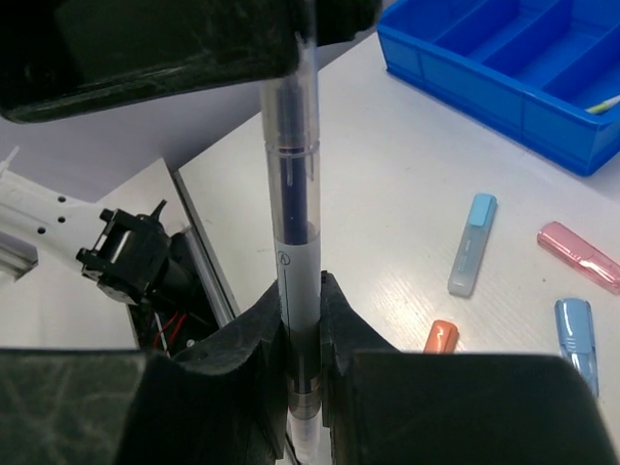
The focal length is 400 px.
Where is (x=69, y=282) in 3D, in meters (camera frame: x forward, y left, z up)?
(0.638, 0.378, -0.078)

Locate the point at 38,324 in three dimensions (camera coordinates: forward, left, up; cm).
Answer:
(61.4, 41.0, -13.9)

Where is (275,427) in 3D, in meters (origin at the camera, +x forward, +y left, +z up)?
(0.097, 0.008, -0.047)

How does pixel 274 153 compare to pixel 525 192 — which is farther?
pixel 525 192

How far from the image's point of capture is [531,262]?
0.384 m

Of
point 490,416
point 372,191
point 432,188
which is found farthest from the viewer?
point 372,191

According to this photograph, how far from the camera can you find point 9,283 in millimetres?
698

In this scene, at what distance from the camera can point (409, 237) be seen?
451mm

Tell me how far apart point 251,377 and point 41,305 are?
0.702 m

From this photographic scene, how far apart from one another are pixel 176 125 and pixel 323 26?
691mm

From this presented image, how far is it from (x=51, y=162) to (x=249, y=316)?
26.83 inches

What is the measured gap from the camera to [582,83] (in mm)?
450

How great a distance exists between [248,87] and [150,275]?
413 millimetres

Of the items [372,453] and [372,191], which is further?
[372,191]

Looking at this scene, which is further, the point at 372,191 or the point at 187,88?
the point at 372,191

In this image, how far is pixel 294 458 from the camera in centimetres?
37.4

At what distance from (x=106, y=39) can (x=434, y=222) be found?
1.369 feet

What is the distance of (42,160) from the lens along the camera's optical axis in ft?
2.077

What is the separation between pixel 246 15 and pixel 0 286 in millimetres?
844

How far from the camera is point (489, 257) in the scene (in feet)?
1.323

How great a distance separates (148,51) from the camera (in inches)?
2.63

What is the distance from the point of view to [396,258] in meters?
0.444

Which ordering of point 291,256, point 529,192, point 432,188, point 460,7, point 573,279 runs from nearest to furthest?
point 291,256
point 573,279
point 529,192
point 432,188
point 460,7
